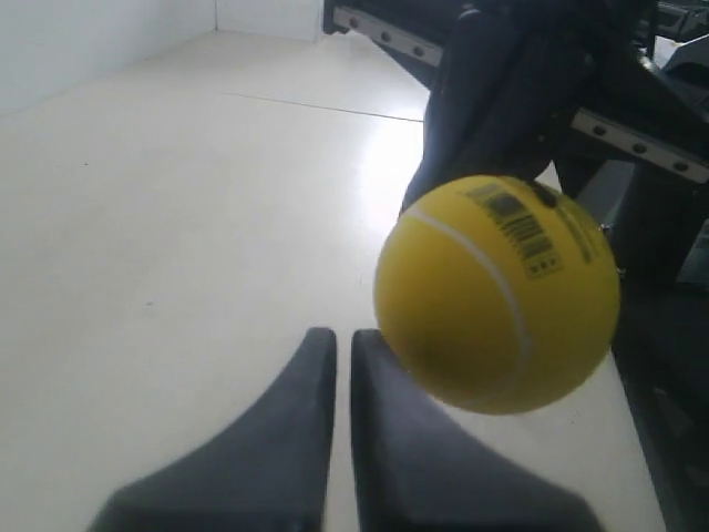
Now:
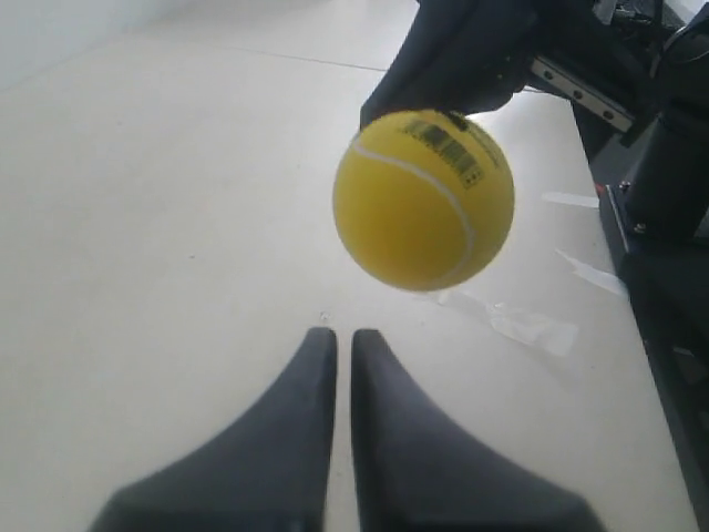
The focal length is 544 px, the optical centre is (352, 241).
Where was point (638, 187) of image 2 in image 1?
[619, 231]
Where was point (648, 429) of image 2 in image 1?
[634, 487]
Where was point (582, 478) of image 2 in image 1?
out of view
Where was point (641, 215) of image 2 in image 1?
[623, 260]
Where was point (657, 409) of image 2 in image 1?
[643, 465]
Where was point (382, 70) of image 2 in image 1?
[368, 114]
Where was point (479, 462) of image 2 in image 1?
on the gripper
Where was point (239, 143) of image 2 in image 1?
[220, 184]
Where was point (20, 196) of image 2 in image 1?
out of view
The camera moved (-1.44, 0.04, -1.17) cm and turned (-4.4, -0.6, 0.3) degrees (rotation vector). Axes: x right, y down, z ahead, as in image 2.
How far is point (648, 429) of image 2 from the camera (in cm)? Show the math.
In image 1: (634, 487)
Lens distortion: small
With the camera's turn undone = (634, 487) rotated by (4.4, 0.6, -0.3) degrees = (634, 438)
Shift in x = 634 - 648 = -14 px
Pixels from centre = 634 - 352 = 282 px
Depth = (focal length * move right - pixels from centre * move ahead) / shift = (544 * (-1.44) - 282 * (-1.17)) / (-14) = (-783.36 - (-329.94)) / (-14) = -453.42 / (-14) = 32.4 cm
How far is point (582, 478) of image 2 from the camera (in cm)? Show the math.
In image 1: out of view, so can't triangulate
Depth: about 30.3 cm
